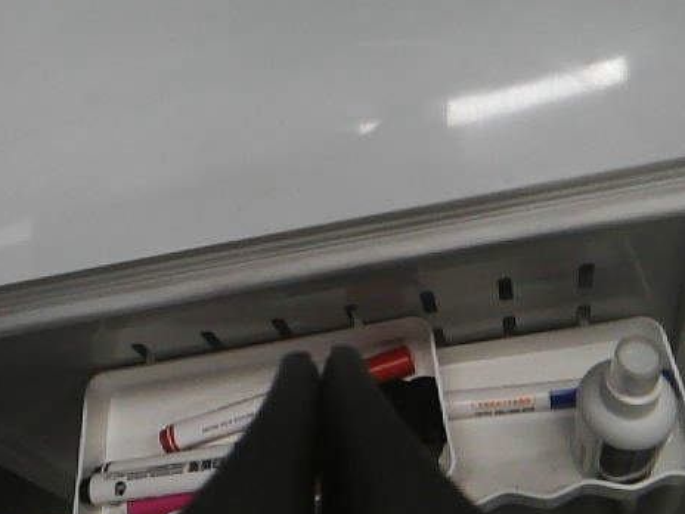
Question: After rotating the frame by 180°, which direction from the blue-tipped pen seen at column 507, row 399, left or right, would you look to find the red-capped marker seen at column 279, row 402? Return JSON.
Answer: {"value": "right"}

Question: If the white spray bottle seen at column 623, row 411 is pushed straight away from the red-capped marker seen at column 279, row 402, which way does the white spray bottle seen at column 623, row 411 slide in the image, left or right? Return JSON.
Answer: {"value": "right"}

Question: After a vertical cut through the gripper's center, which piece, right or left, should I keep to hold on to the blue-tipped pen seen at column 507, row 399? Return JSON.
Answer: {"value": "right"}

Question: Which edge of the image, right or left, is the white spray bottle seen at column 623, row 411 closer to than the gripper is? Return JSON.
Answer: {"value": "right"}

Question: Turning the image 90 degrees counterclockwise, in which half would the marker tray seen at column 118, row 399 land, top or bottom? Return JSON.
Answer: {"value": "bottom"}

